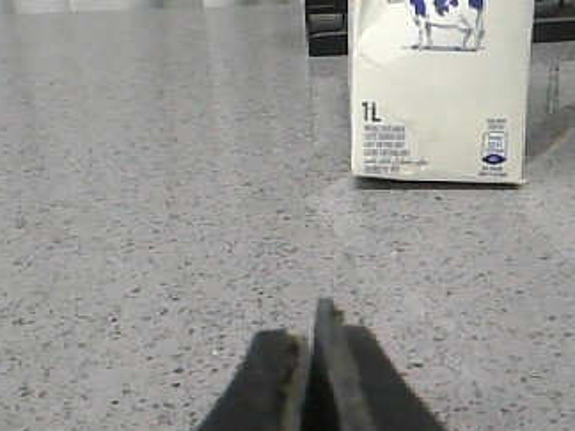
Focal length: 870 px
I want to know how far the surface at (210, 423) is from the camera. 9.2 centimetres
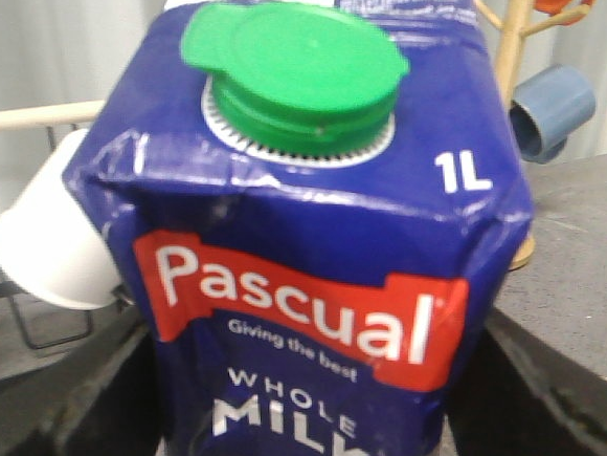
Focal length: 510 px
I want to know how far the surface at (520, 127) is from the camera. 48.1 centimetres
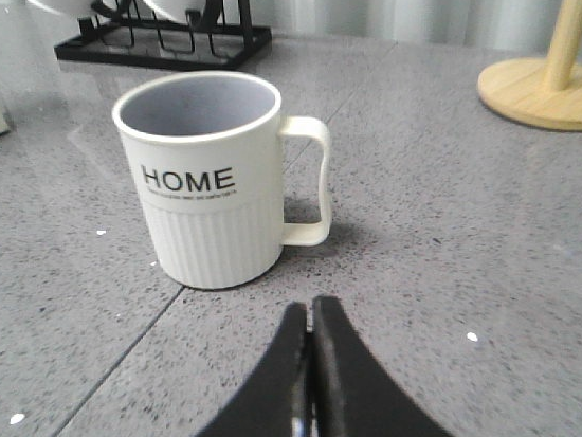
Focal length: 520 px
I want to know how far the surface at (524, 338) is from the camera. 25.3 centimetres
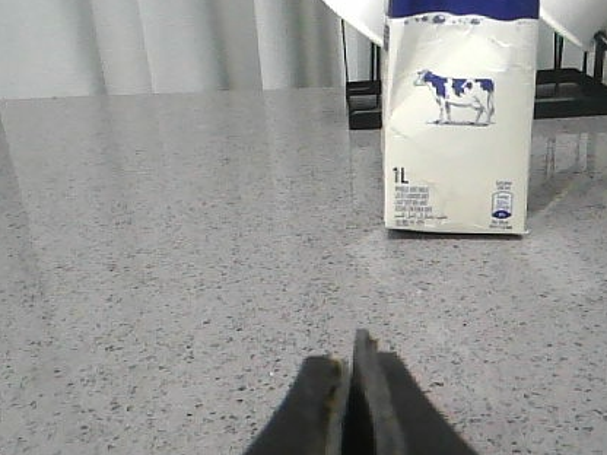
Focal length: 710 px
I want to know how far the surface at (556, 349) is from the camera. 27.4 centimetres
